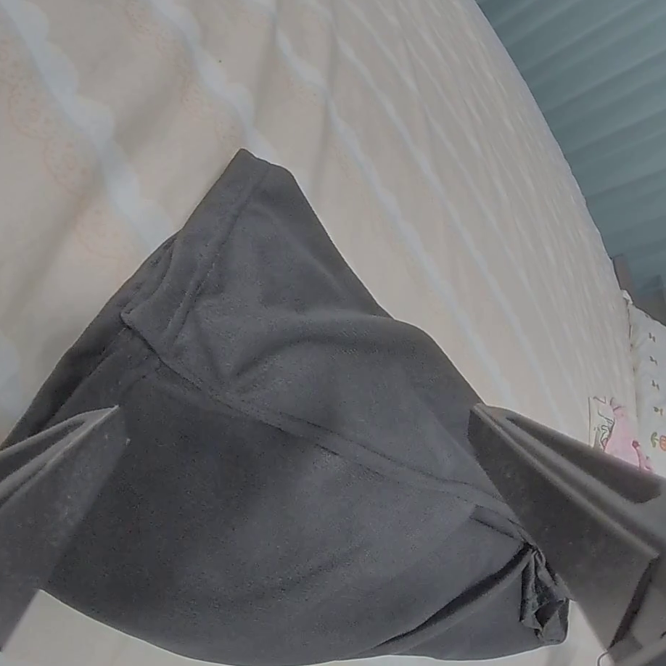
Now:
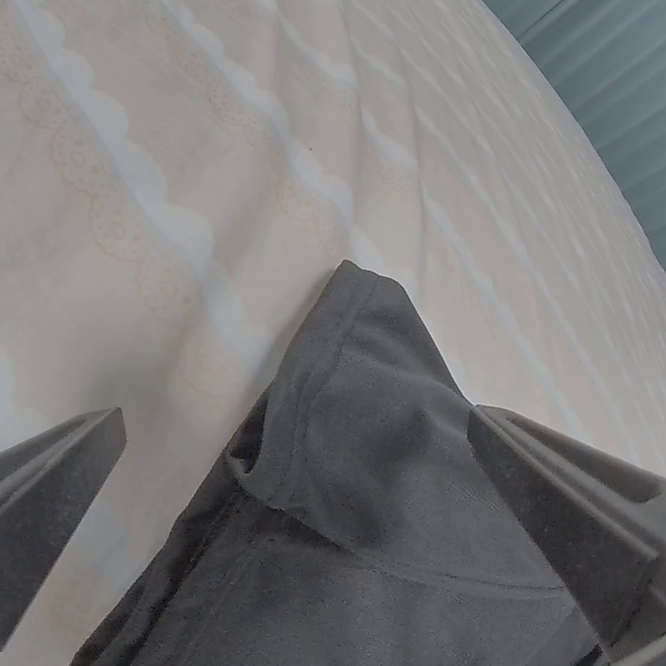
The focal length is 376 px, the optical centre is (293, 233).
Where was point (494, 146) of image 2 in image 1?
[420, 83]
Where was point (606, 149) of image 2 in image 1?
[554, 112]
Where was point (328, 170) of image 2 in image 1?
[233, 79]
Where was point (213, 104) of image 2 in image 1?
[129, 16]
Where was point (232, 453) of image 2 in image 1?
[119, 302]
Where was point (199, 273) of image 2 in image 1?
[100, 153]
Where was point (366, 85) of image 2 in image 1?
[287, 12]
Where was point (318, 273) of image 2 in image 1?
[213, 164]
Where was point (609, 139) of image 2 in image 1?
[557, 102]
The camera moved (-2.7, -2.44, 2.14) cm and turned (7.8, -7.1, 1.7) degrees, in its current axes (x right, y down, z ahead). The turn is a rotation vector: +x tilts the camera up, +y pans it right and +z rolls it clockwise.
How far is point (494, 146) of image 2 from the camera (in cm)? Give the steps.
Same point in image 1: (420, 83)
Lens distortion: too large to triangulate
Depth: about 34.7 cm
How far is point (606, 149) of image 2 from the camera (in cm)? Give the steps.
Same point in image 1: (554, 112)
Lens distortion: too large to triangulate
Depth: about 114.4 cm
